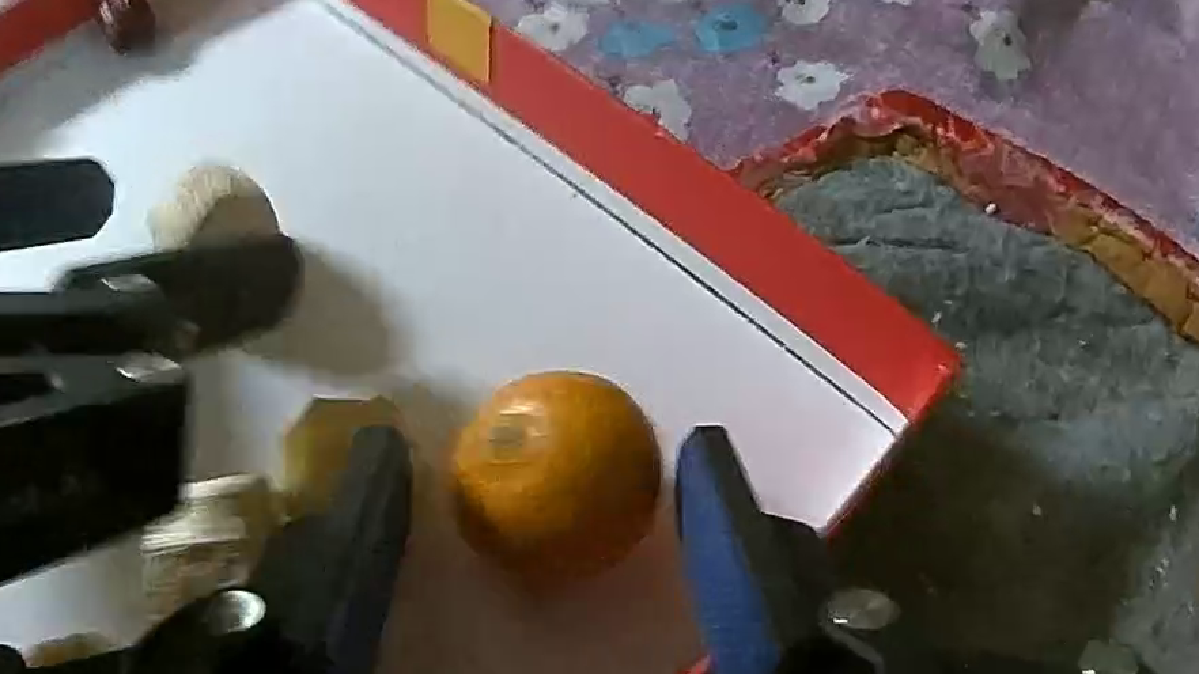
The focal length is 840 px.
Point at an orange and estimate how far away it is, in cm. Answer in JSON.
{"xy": [556, 466], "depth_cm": 11.3}
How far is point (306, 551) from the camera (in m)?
0.090
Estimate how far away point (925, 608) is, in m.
0.126
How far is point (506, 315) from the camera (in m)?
0.167
